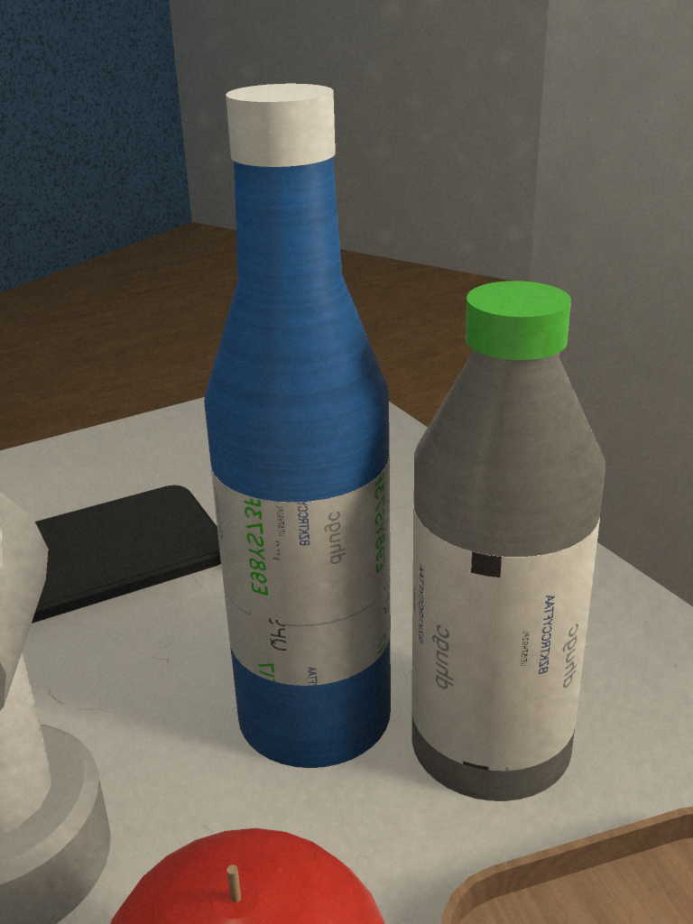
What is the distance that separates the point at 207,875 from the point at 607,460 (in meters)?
0.56

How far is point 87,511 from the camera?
1.669 ft

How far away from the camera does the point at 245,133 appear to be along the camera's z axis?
27.1 centimetres

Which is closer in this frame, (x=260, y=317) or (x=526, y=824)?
(x=260, y=317)

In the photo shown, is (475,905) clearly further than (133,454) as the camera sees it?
No

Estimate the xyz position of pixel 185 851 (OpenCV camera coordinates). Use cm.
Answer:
(-4.1, 10.0, 25.5)

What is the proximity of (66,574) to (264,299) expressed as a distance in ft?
0.73

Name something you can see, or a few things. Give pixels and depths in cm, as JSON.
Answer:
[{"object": "bottle", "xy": [299, 450], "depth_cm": 29.9}]

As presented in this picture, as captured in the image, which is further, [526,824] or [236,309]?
[526,824]

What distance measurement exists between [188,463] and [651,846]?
332 millimetres

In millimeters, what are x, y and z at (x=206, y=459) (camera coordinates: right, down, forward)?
(-81, -1, 569)

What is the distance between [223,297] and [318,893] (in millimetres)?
3099

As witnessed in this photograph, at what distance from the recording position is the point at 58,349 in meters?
2.90

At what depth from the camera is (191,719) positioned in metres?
0.39

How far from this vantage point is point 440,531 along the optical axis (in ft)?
1.00

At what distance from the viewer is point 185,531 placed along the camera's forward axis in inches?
19.26

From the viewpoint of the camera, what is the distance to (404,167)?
11.032 feet

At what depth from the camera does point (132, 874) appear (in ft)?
1.07
